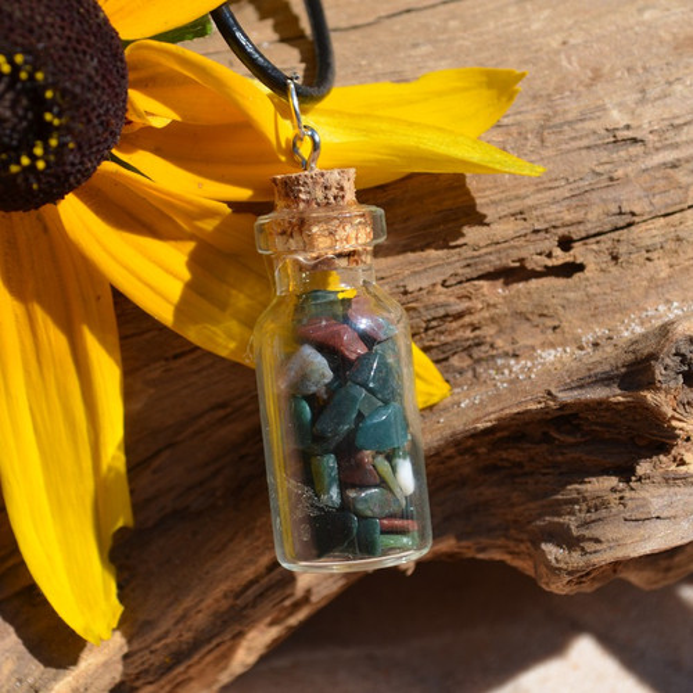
Q: Sanity check: how long is the yellow sunflower petal located at (341, 121) really, in centimetres? Digits only.
A: 4.2
Q: Sanity check: how long is the glass vial really, in centimetres? Digits only.
A: 3.9
Q: How much is the width of the yellow sunflower petal located at (341, 121), in centimetres? Digits only.
A: 1.0
Q: How wide does the hand have to open to take the cork stopper located at (320, 215), in centimetres? Digits only.
A: 0.9
Q: Report the depth value at the tumbled gemstone located at (333, 337). Report lengths in centimetres. Digits only.
A: 16.2
Q: For my lab report, what is the width of the glass vial, in centimetres? Digits only.
A: 1.5
Q: Judging from the image, how far is the tumbled gemstone located at (333, 337) from the yellow sunflower petal located at (341, 121), in centimetres? Digits only.
A: 2.3
